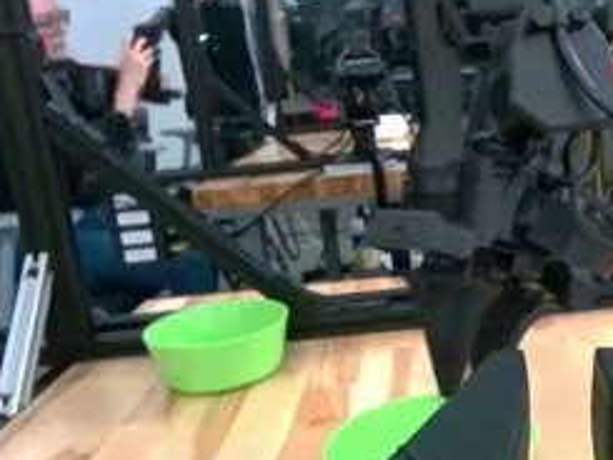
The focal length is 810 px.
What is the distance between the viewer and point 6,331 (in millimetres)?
872

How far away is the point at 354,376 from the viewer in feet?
2.219

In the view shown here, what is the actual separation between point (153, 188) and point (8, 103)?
134 mm

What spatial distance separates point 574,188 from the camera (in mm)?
459

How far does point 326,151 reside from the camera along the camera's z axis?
6.398ft

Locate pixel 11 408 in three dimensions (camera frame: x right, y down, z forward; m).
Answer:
(-0.233, 0.147, 0.729)

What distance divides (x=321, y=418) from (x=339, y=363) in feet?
0.352

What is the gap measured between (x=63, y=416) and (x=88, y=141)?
0.238 meters

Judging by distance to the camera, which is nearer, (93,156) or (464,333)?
(464,333)

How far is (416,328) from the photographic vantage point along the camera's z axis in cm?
77.0

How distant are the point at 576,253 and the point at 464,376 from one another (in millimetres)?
100

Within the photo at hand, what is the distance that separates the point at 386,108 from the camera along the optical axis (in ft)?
6.435

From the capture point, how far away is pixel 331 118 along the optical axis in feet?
8.063

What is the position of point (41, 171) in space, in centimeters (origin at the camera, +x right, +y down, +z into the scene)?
(-22.3, -5.0, 78.4)

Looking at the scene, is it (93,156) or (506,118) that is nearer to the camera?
(506,118)

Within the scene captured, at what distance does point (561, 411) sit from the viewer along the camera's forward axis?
0.546 meters

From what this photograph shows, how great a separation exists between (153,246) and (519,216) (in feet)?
5.081

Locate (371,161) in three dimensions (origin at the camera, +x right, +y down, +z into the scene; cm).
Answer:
(14.4, -14.5, 174.2)

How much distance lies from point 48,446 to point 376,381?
0.244 meters

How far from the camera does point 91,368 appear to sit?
0.807 metres
